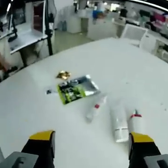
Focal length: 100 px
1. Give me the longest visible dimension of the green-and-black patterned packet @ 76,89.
About 15.9 centimetres.
